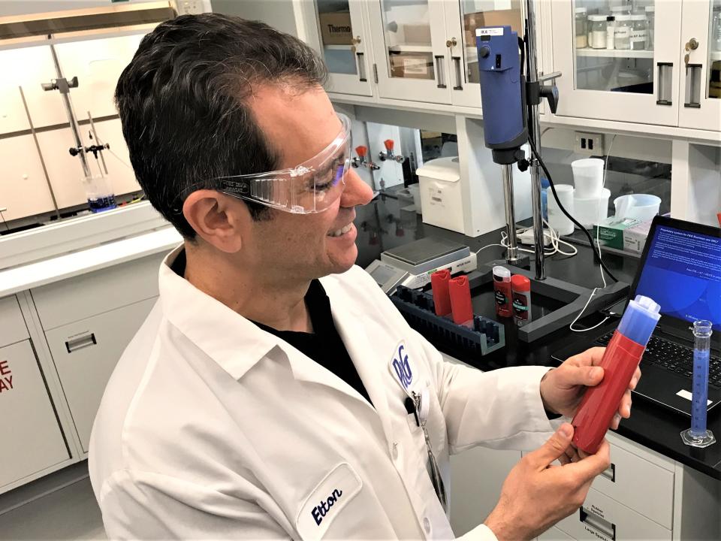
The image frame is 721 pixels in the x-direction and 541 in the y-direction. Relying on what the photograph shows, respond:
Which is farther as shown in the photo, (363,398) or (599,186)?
(599,186)

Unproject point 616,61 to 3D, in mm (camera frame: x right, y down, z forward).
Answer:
(711, -578, 1770)

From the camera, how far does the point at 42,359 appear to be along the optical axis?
8.63 ft

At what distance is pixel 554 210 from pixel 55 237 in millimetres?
2072

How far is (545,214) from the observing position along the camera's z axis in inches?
95.3

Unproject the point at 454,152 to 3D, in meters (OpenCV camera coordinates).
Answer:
(0.43, -0.55, 2.96)

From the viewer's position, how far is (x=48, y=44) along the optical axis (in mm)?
2732

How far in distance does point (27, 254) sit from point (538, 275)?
2098mm

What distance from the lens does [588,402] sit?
0.96 meters

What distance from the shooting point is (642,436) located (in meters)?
1.34

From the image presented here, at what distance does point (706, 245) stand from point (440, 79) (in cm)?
114

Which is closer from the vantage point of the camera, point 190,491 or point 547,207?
point 190,491

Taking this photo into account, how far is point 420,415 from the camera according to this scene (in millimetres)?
1149

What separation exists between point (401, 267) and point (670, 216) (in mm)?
840

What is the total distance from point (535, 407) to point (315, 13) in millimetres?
2313

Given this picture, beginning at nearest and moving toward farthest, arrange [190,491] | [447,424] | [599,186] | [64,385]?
[190,491] < [447,424] < [599,186] < [64,385]

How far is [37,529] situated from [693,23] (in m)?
3.00

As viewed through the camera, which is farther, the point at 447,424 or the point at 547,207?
the point at 547,207

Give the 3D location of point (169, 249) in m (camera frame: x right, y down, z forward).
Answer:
(-0.83, -0.09, 2.79)

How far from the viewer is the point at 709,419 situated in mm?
1322

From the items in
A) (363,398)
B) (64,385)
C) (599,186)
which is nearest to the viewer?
(363,398)

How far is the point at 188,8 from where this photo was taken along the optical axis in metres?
2.90

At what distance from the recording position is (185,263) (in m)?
1.07
